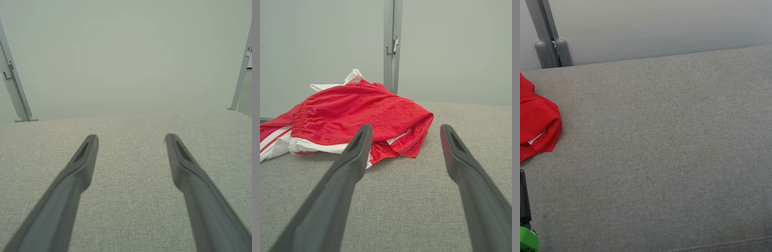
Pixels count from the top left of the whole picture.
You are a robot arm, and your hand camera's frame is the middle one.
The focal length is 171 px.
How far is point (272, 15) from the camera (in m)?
0.596
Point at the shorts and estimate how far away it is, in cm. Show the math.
Position in the image: (358, 108)
Edge pixels: (279, 116), (431, 121)
Apparent size = sqrt((431 - 279)^2 + (121 - 116)^2) = 152 px
Real size ≈ 25.7 cm
Depth = focal length * real size / apparent size = 171 * 25.7 / 152 = 28.9 cm
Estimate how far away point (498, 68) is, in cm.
69.9
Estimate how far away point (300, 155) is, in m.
0.266
